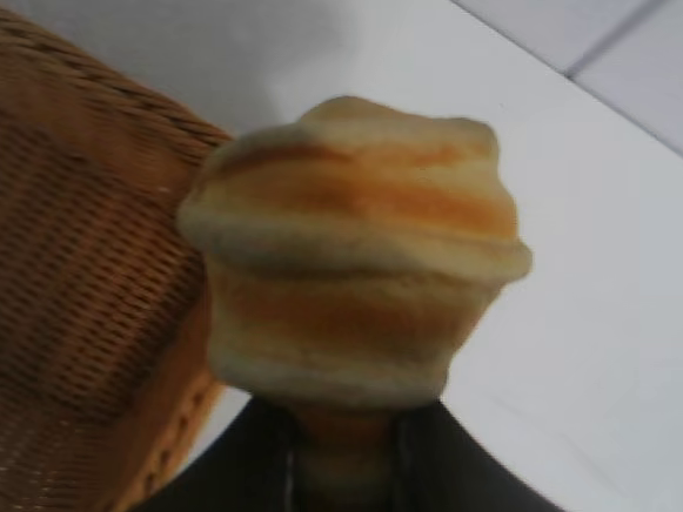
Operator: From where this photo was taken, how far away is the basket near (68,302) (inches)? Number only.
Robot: 11.8
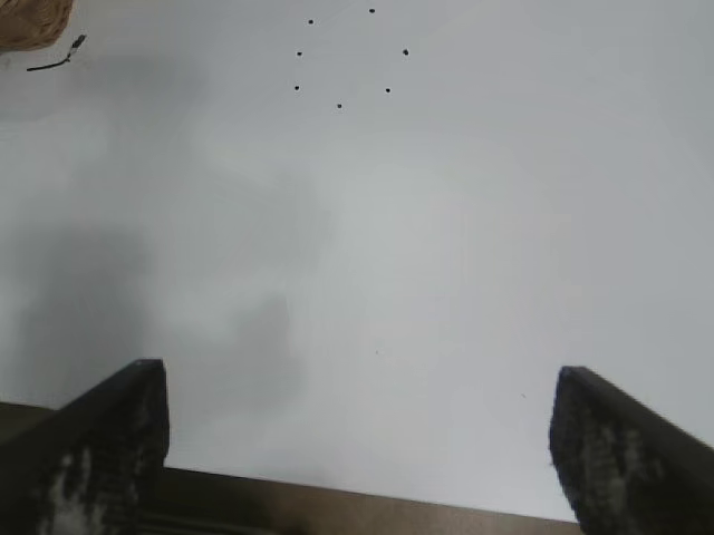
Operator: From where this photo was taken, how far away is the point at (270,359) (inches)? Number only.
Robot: 13.9
